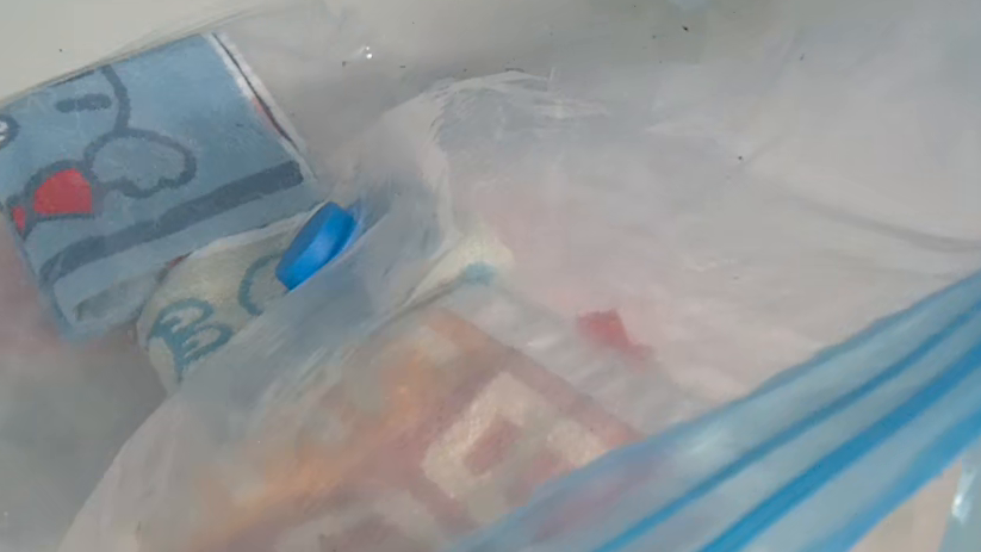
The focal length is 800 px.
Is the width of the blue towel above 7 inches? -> No
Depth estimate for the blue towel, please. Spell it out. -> Fifteen inches
